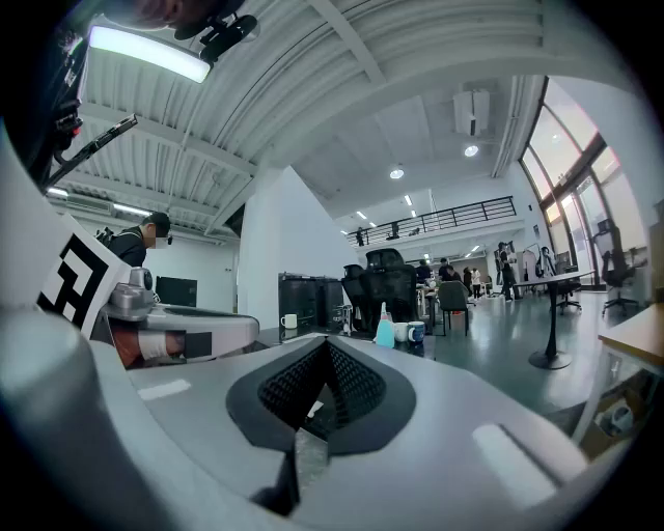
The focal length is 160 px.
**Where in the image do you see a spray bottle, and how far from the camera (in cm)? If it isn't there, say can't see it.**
(386,331), 65 centimeters

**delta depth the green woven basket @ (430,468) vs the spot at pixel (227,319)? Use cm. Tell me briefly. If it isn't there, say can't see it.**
can't see it

